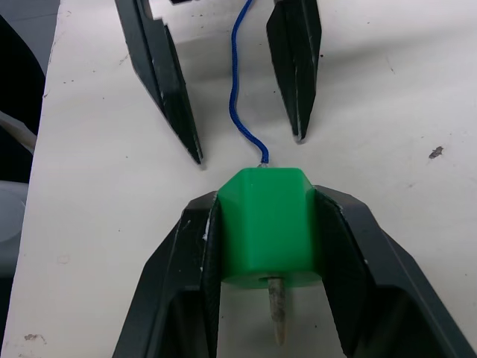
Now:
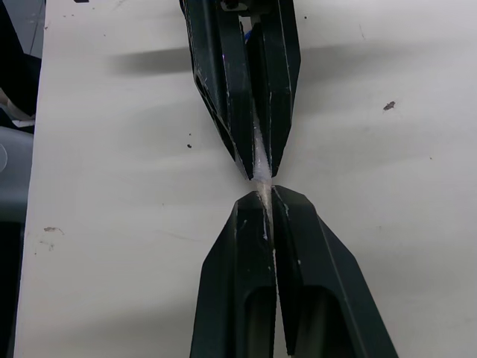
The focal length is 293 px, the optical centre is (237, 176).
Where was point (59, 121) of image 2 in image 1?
[52, 198]
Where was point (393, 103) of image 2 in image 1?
[441, 148]
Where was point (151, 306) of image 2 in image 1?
out of view
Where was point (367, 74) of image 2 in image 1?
[402, 115]
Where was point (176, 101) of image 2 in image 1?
[178, 166]
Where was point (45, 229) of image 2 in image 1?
[25, 337]
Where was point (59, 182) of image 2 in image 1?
[46, 274]
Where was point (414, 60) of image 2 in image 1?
[458, 91]
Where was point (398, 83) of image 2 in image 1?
[443, 122]
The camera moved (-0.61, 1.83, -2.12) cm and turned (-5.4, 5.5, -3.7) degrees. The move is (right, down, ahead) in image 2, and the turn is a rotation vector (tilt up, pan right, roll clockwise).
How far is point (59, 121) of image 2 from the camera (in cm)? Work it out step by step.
In image 1: (52, 198)
Lens distortion: small
Corrected for the turn = (52, 198) rotated by (5.4, -5.5, 3.7) degrees = (10, 157)
Shift in x = 10 - 59 = -49 px
Pixels from centre = 10 - 237 = -227 px
Depth = (focal length * move right - pixels from centre * move ahead) / shift = (293 * (-0.61) - (-227) * (-2.12)) / (-49) = (-178.73 - 481.24) / (-49) = -659.97 / (-49) = 13.5 cm
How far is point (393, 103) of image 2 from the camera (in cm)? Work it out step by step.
In image 1: (441, 148)
Lens distortion: small
Corrected for the turn = (441, 148) rotated by (5.4, -5.5, 3.7) degrees = (406, 134)
Shift in y = 134 - 103 = 31 px
Pixels from centre = 134 - 176 = -42 px
Depth = (focal length * move down - pixels from centre * move ahead) / shift = (293 * 1.83 - (-42) * (-2.12)) / 31 = (536.19 - 89.04) / 31 = 447.15 / 31 = 14.4 cm
